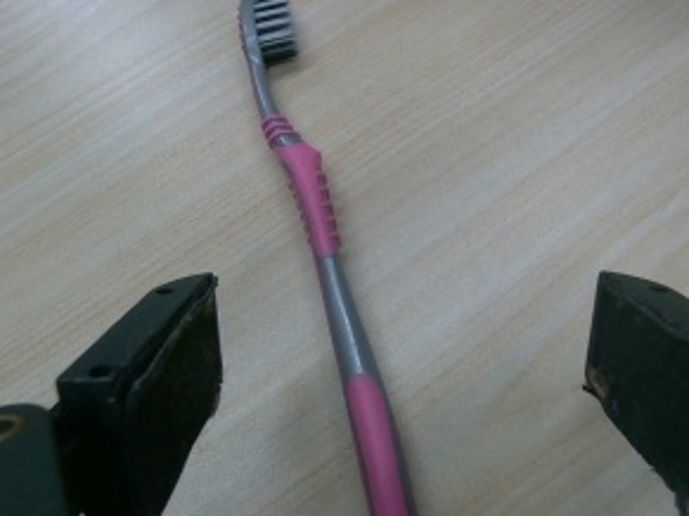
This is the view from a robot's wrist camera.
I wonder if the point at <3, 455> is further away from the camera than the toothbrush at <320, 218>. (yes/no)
no

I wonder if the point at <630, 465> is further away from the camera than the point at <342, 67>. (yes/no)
no

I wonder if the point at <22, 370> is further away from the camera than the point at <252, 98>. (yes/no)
no

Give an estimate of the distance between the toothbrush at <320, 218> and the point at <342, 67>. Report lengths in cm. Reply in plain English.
Just about 6.2cm.

